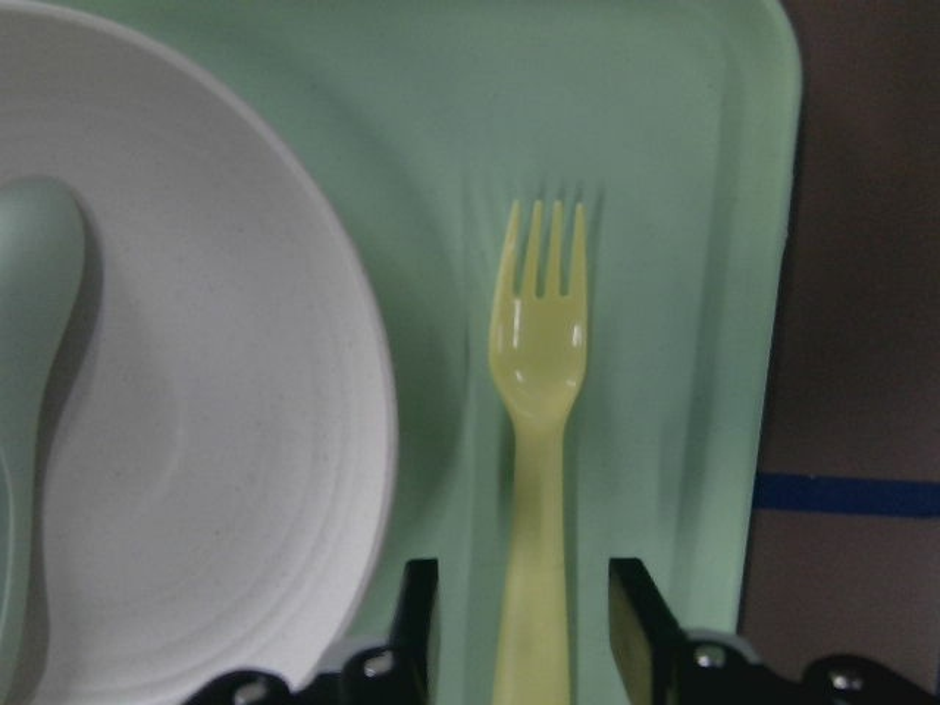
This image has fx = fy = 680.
The separation between the fingertips and the fork located at (x=538, y=382) measures 5.4 centimetres.
